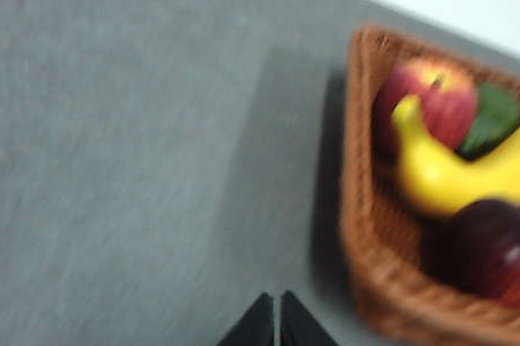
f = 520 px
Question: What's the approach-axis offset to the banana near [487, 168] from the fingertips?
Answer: The banana near [487, 168]: 214 millimeters.

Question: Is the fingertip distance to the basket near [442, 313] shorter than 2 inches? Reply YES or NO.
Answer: NO

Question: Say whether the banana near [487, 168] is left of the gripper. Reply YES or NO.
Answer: NO

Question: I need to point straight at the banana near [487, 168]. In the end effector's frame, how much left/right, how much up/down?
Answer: It's 134 millimeters to the right and 38 millimeters down.

